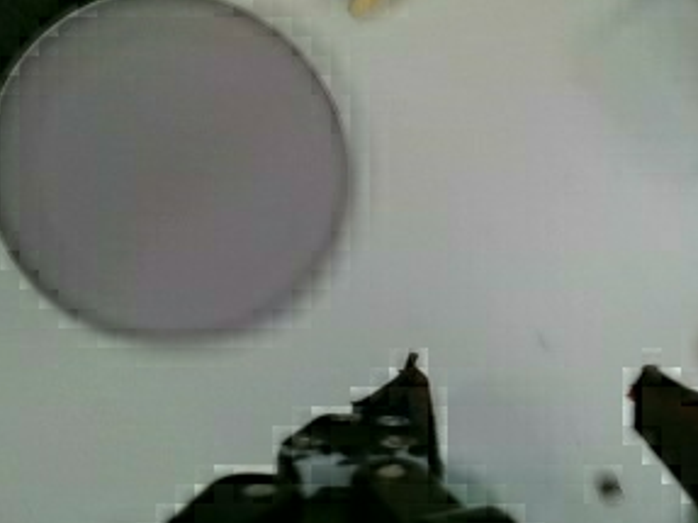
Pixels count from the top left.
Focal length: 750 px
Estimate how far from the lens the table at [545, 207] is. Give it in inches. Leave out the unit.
20.4
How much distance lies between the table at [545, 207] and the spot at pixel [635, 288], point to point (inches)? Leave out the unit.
3.3
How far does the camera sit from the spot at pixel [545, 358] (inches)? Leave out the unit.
20.3
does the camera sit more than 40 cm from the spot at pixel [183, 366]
Yes
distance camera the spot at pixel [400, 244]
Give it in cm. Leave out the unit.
51.6
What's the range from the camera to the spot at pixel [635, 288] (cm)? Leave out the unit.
51.3
